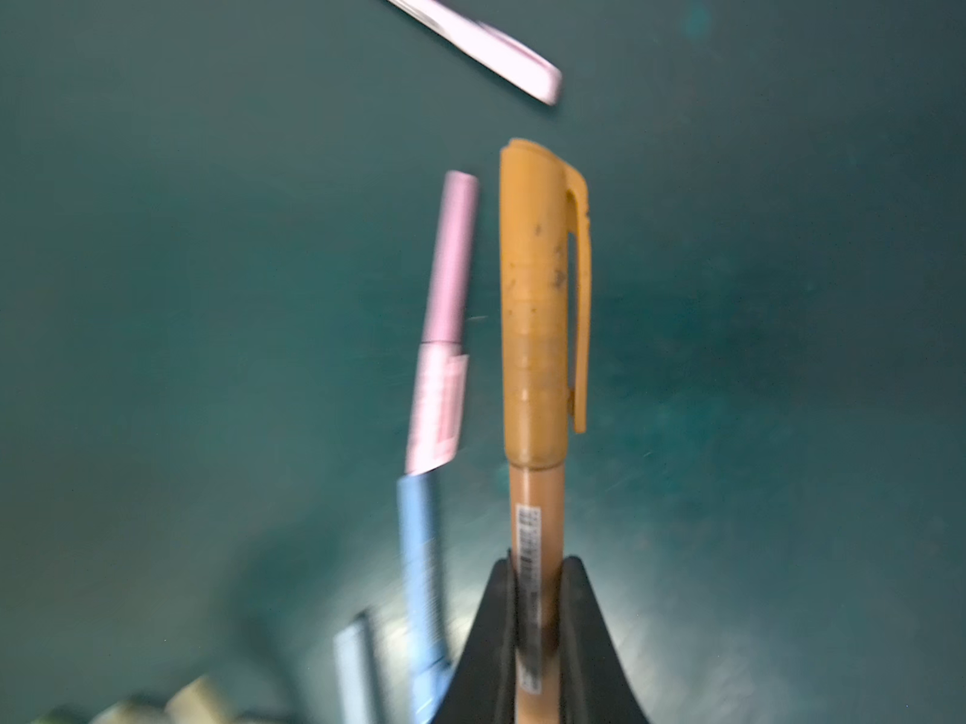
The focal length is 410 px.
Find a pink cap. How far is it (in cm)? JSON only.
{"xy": [459, 197], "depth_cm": 20.1}
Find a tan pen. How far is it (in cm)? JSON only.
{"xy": [544, 187], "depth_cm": 7.3}
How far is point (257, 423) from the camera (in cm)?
22.7
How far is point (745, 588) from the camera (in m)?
0.167
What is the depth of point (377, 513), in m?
0.207
